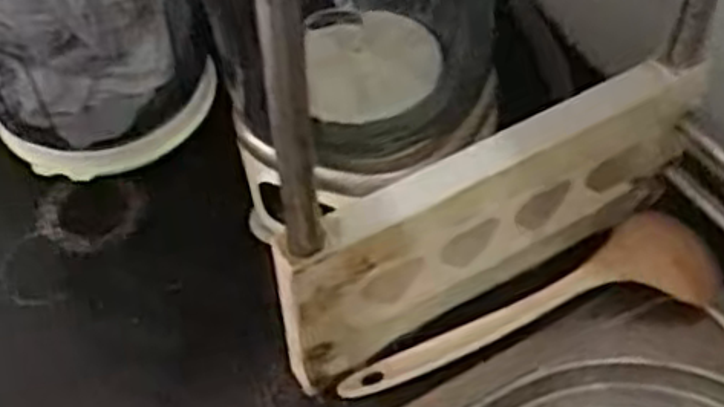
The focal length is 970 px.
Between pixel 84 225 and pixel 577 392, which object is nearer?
pixel 577 392

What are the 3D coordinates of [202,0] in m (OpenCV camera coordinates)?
(-0.097, -0.124, 0.588)

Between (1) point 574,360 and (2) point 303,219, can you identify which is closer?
(2) point 303,219

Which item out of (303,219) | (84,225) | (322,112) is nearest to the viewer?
(303,219)

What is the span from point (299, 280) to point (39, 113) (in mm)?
222

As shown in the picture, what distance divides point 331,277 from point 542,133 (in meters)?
0.124

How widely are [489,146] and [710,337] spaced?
0.178m

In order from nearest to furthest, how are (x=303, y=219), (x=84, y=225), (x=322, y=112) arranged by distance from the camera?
1. (x=303, y=219)
2. (x=322, y=112)
3. (x=84, y=225)

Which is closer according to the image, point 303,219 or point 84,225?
point 303,219

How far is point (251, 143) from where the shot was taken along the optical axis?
520 mm

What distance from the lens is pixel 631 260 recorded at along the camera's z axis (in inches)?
21.02

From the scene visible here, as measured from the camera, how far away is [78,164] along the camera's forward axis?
0.583m

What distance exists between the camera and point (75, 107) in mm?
546

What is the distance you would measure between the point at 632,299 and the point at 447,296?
4.13 inches

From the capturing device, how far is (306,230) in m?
0.413

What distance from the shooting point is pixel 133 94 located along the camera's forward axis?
0.567m

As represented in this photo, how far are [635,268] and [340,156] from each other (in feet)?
0.589

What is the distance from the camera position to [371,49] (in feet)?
1.649

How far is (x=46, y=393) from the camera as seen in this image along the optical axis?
40.16 inches

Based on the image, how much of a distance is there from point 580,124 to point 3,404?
79.0 centimetres

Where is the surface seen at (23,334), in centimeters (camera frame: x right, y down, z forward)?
(-36.2, 14.0, 102.6)

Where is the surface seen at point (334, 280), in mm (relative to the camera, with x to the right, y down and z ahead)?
(-13, 36, 448)

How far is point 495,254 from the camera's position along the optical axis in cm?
51.8
